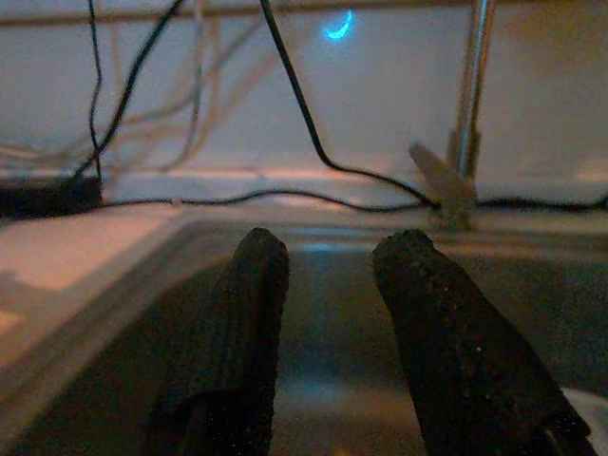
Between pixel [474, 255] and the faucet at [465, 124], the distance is 11.4cm.
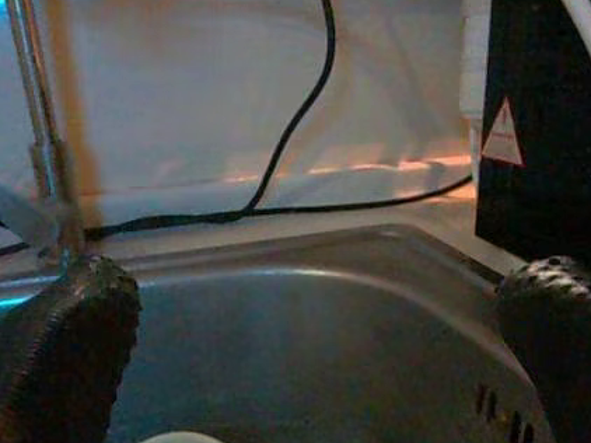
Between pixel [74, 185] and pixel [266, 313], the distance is 16.6cm.
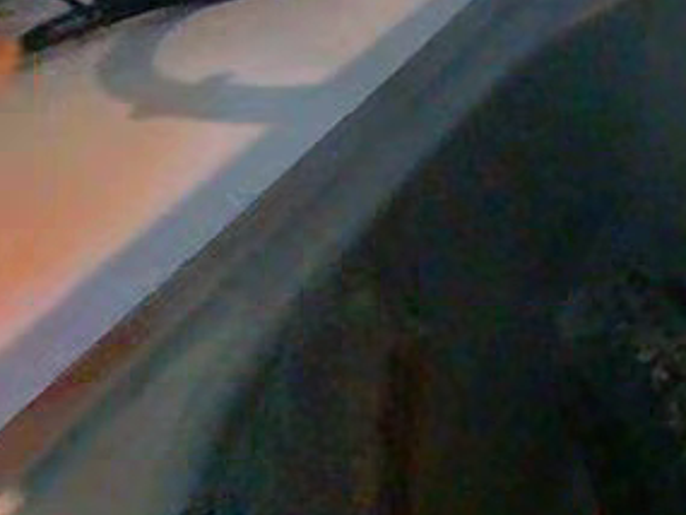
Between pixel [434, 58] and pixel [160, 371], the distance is 17.3cm.
